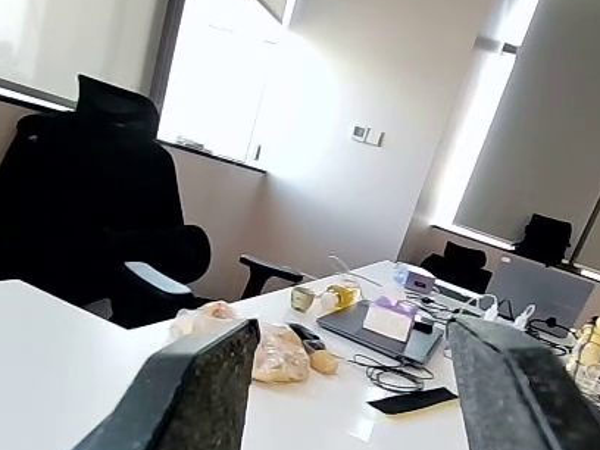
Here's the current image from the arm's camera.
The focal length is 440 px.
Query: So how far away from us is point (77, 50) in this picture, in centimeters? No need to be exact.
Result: About 161cm
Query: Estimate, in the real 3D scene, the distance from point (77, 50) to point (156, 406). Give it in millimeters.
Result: About 1775mm
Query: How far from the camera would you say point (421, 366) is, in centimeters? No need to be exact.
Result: About 79cm
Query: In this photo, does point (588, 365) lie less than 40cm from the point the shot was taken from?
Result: No
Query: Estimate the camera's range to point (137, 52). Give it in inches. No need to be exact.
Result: About 71in
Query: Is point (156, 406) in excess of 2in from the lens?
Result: Yes
